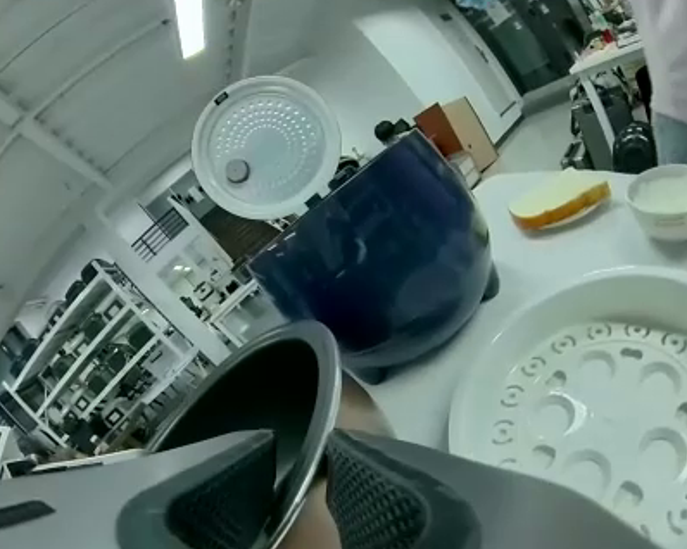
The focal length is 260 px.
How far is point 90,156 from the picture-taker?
5.954 ft

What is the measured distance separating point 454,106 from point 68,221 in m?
4.699

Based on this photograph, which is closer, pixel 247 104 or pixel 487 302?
pixel 487 302

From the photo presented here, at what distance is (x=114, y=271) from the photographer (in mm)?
2176

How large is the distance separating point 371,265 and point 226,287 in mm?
4767

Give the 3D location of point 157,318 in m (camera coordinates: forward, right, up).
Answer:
(2.455, -2.076, -0.469)

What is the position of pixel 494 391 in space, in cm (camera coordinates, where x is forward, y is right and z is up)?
(19.6, 13.0, -9.4)

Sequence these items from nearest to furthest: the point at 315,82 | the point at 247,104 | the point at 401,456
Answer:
the point at 401,456 < the point at 247,104 < the point at 315,82

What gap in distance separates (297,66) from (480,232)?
423.6 cm

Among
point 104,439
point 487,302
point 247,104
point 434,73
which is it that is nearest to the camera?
point 487,302

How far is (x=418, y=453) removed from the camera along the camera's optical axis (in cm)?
7.6

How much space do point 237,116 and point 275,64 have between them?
12.062 ft

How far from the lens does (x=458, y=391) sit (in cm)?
19.1

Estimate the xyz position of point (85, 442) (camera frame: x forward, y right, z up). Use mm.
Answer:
(1575, -2640, -1728)

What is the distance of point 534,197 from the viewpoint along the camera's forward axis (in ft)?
1.194

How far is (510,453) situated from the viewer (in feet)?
0.504

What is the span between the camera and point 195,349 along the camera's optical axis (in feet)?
7.890

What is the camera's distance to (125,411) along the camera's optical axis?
79.83 inches

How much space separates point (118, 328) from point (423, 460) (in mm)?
3160

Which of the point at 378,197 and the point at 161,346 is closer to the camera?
the point at 378,197

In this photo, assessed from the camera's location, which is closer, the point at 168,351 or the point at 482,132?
the point at 168,351

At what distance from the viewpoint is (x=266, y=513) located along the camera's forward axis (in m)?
0.078

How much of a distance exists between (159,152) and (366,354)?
3.450 metres
